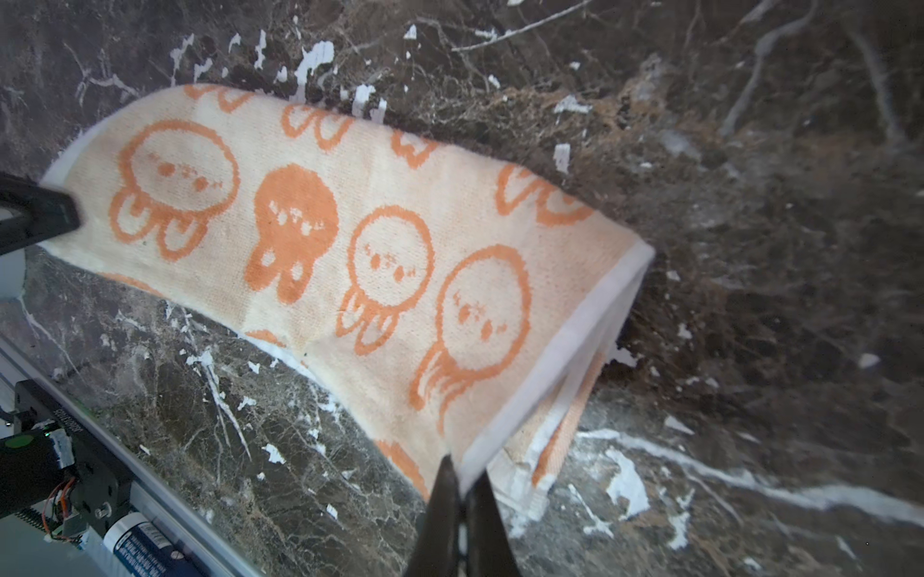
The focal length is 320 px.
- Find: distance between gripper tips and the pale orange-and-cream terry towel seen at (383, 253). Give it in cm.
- 9.2 centimeters
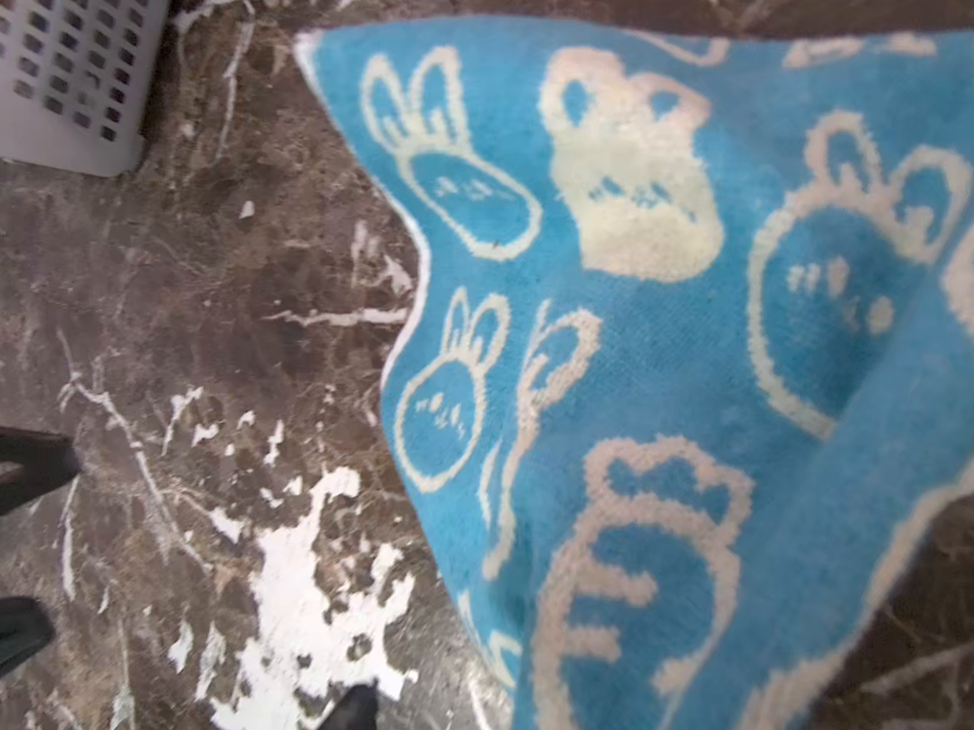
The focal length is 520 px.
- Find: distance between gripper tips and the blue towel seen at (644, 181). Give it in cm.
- 10.3 centimeters
